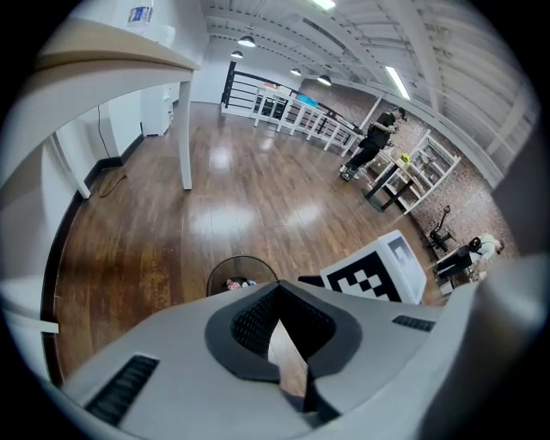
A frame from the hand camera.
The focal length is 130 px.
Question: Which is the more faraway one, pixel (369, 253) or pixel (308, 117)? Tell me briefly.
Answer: pixel (308, 117)

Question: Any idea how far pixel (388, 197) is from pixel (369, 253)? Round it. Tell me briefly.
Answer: Just about 3.77 m.

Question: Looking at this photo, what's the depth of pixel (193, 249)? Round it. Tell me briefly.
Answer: 0.62 m from the camera.

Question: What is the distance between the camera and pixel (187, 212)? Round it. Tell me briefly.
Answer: The depth is 0.72 m.

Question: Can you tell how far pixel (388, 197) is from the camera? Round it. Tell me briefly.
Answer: Estimated at 2.63 m.

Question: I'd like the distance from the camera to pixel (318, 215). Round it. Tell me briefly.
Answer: Roughly 1.15 m from the viewpoint.

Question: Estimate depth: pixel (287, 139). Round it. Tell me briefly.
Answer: I'd estimate 2.25 m.

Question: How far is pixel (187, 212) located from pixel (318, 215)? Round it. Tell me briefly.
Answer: Just about 1.03 m.

